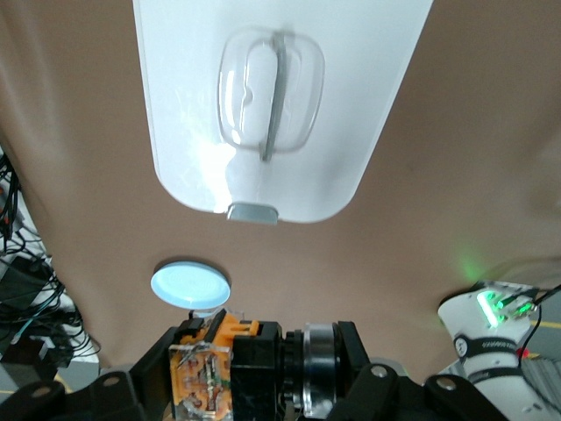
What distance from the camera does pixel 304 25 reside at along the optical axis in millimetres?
279

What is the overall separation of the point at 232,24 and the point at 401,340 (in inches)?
39.80

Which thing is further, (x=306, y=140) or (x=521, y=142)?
(x=521, y=142)

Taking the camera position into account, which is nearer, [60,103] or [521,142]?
[60,103]

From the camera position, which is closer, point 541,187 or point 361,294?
point 541,187

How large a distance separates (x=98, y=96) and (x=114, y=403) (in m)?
0.50

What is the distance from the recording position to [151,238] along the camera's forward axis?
2.316 ft

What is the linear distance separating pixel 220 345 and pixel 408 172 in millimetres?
522

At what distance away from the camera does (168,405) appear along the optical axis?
13.1 centimetres

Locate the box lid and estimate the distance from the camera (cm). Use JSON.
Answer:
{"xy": [184, 105], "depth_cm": 33.0}

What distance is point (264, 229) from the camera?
684 mm

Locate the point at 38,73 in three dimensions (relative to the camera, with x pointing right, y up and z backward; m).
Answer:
(-0.339, 0.192, -0.466)

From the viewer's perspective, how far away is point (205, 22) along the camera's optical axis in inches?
10.92

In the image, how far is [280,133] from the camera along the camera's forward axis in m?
0.35

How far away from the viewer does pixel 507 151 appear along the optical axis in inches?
21.43

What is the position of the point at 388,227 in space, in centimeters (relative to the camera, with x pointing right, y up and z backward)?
(21.1, -3.1, -67.5)

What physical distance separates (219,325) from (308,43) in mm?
247

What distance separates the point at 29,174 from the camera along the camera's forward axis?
1.939 ft
